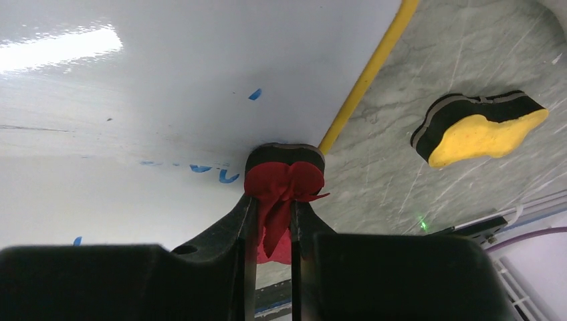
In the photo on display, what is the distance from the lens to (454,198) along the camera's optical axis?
0.262 m

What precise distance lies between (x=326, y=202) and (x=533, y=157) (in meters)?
0.196

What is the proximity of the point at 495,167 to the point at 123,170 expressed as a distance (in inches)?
10.53

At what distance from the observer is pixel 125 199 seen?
12.7 cm

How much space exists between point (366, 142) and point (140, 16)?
0.385ft

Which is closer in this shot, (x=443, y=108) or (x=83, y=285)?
(x=83, y=285)

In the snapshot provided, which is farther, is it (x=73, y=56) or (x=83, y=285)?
(x=73, y=56)

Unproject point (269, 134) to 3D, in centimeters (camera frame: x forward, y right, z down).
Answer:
(12.5, -0.8, -1.1)

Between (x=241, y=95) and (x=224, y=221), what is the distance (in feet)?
0.149

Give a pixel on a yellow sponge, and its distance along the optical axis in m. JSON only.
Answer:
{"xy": [488, 128], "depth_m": 0.150}

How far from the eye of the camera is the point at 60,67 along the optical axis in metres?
0.081

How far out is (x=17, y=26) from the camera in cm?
7.1

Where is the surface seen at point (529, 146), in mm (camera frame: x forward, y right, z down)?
(227, 191, -10)

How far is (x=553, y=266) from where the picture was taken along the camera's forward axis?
1.595ft

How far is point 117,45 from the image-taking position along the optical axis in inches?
3.19

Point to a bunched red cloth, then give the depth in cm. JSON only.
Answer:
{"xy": [285, 184], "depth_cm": 12.9}

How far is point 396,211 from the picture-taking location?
241mm

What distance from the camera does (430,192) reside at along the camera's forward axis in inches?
9.25

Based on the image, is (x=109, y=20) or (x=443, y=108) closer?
(x=109, y=20)
